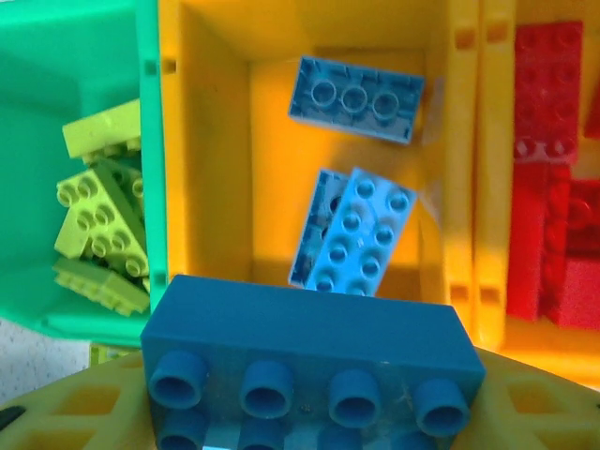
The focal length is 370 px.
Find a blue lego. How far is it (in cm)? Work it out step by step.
Pixel: (255, 366)
Edges: (143, 362), (480, 362)
Span in the image = 480 - 143 = 337 px
Physical span: about 6.2 cm
Distance from the camera = focal length * physical span / span in the image = 370 * 6.2 / 337 = 6.8 cm
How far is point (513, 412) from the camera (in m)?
0.06
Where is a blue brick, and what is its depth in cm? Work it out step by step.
Pixel: (354, 98)
Edges: (295, 85), (416, 111)
Span in the image = sqrt((416 - 295)^2 + (111 - 85)^2) = 124 px
Physical span: about 6.3 cm
Distance from the camera = focal length * physical span / span in the image = 370 * 6.3 / 124 = 18.8 cm
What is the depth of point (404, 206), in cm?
16.6
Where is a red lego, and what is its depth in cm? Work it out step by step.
Pixel: (584, 205)
Edges: (583, 180), (583, 254)
Span in the image = 254 - 180 = 74 px
Physical span: about 3.4 cm
Distance from the camera = focal length * physical span / span in the image = 370 * 3.4 / 74 = 17.0 cm
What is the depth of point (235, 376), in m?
0.07
